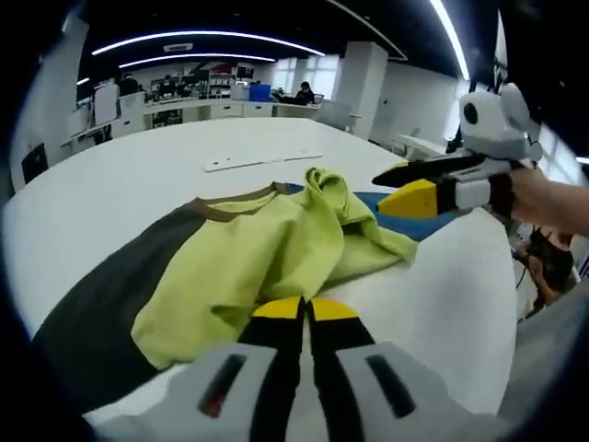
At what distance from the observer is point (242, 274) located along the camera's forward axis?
14.2 cm

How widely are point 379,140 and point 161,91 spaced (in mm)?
6139

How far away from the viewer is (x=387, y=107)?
3945 mm

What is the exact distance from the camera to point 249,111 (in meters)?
2.037

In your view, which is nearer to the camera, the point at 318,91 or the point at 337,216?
the point at 337,216

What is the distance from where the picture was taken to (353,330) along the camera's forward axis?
7.9cm

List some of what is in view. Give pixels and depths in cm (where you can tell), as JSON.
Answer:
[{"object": "white worktop", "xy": [120, 174]}, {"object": "yellow-green garment", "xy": [276, 250], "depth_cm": 16.0}, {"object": "blue template", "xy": [405, 221]}]

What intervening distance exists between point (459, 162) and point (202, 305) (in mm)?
276

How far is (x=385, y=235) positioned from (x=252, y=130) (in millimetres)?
586

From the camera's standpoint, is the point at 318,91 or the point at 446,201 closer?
the point at 446,201

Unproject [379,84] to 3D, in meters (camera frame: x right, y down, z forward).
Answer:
(1.741, -3.011, 3.395)

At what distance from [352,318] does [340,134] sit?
0.821 metres

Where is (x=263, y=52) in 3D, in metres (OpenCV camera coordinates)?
(-1.286, -5.413, 4.553)

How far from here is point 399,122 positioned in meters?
3.878

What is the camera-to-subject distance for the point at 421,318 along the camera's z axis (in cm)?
15.2

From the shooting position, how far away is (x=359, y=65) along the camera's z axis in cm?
311.1

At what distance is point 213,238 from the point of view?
0.612 ft
